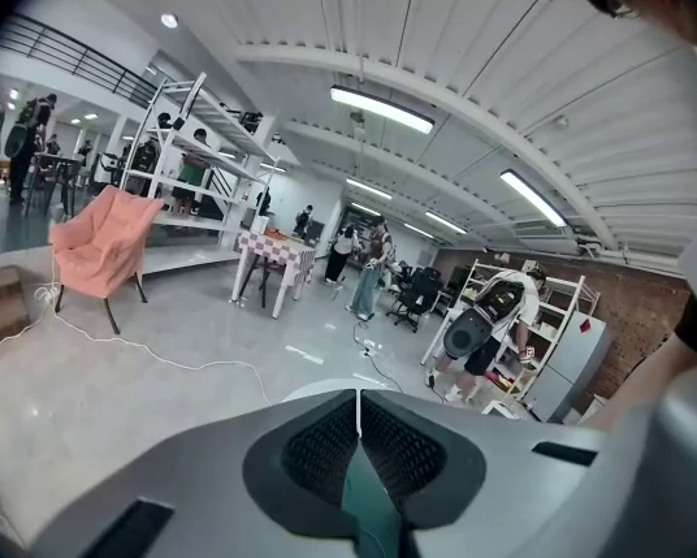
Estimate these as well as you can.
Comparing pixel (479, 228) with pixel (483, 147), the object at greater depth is pixel (479, 228).
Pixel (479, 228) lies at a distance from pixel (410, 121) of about 11.5 feet.
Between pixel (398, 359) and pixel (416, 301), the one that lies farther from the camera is pixel (416, 301).
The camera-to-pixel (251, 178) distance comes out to 8.7 feet.
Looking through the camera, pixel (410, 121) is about 5.7 feet away.
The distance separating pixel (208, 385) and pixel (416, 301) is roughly 9.9 feet.
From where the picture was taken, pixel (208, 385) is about 3.1 feet away.
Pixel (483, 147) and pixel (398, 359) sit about 9.5 feet from each other.
